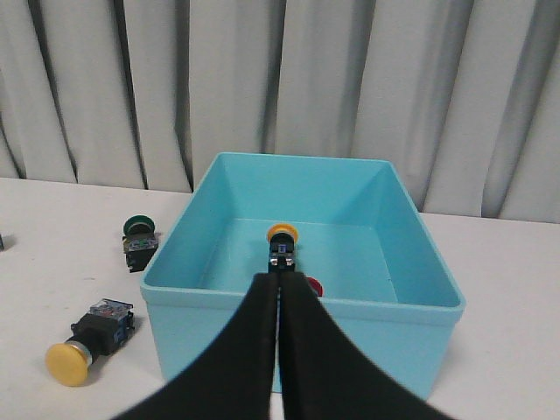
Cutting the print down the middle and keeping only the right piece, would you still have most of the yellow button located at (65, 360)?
No

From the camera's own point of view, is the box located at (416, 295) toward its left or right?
Right

